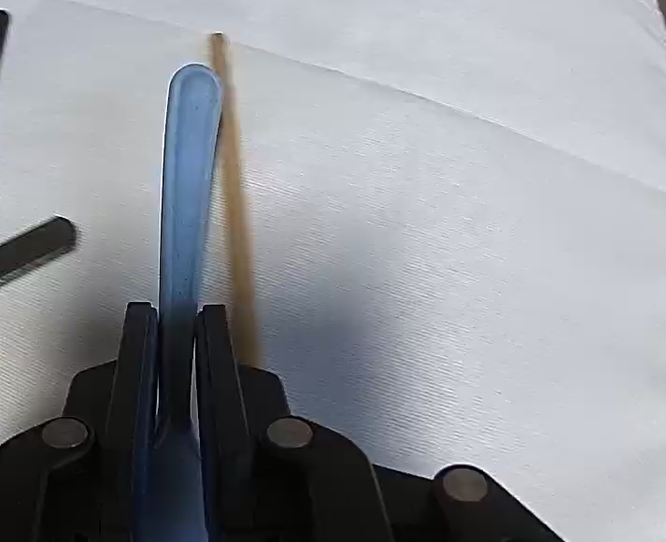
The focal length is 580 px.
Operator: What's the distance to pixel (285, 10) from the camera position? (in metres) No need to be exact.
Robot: 0.19
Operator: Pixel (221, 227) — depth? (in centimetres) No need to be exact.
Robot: 16
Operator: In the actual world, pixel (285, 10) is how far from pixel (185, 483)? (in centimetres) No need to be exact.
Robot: 16
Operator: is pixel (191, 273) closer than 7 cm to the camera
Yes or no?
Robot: no
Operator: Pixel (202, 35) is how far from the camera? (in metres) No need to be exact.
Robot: 0.18
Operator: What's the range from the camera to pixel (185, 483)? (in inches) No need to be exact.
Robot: 5
